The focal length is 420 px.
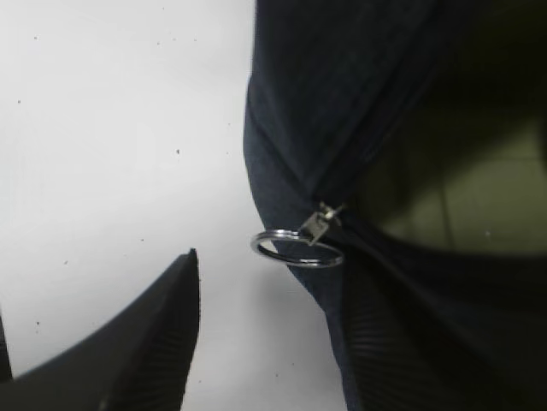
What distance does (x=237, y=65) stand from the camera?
23.6cm

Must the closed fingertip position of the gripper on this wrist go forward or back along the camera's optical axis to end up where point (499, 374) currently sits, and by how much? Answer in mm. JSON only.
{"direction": "back", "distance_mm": 57}

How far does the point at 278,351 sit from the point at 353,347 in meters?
0.075

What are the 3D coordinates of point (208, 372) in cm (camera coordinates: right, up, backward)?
(-2.8, -7.7, -17.7)

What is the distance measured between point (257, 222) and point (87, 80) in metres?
0.128

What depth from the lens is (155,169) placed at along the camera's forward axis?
0.213 meters

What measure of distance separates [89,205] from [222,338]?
9.3 cm

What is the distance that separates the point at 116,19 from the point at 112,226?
12.9 centimetres

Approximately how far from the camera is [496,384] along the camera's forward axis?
2.42 inches

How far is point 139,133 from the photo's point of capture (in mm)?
221

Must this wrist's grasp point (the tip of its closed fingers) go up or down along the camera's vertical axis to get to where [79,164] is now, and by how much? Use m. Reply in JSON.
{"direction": "up", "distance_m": 0.038}

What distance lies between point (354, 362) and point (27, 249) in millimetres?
164

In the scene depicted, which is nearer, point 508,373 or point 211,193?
point 508,373

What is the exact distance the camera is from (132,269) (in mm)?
194

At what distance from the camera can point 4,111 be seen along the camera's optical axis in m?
0.229

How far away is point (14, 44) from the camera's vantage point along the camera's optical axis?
0.246 metres

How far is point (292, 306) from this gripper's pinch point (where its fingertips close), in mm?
70

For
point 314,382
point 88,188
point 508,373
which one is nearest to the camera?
point 508,373

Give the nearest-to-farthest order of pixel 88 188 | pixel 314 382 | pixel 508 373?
pixel 508 373, pixel 314 382, pixel 88 188

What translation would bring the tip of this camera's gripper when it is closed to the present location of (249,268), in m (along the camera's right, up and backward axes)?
(-0.010, -0.011, -0.072)

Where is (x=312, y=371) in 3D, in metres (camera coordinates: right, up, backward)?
(0.015, -0.075, -0.175)

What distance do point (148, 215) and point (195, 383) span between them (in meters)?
0.079

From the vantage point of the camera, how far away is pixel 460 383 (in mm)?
62

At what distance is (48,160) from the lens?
8.54 inches

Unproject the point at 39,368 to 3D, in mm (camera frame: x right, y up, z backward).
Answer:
(-37, -28, -67)

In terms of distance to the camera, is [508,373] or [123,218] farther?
[123,218]
